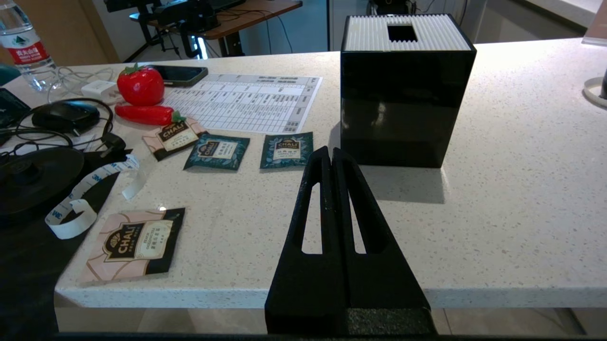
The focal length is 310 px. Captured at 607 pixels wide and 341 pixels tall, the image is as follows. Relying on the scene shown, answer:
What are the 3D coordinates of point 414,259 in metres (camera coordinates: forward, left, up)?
(0.303, -0.109, -0.085)

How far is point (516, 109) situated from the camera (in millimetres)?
468

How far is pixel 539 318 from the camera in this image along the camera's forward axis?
966mm

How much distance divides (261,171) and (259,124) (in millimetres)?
121

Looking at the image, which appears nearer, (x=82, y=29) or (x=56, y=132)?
(x=56, y=132)

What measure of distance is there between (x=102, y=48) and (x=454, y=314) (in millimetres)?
3384

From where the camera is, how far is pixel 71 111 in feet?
1.743

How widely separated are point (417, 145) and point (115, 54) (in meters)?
3.499

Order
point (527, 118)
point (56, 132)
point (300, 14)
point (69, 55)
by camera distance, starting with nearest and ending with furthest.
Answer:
point (527, 118), point (56, 132), point (300, 14), point (69, 55)

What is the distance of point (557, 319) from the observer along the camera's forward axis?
95.9 cm

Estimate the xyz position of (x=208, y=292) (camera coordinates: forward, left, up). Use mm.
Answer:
(295, 91, -114)

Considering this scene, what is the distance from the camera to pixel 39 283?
1.024 feet

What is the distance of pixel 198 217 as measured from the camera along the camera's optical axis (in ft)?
1.195

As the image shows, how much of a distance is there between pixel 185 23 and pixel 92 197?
0.962 meters

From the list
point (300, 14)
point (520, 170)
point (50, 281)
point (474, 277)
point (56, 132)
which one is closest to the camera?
point (474, 277)

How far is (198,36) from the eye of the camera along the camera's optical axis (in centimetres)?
116.4

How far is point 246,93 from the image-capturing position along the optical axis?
0.602 meters

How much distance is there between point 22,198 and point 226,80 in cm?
40.1

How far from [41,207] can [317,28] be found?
189.1 centimetres

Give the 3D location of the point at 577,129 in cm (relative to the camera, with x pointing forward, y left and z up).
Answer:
(42.4, -37.9, 6.1)

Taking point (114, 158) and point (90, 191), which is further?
point (114, 158)

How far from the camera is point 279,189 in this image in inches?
15.30
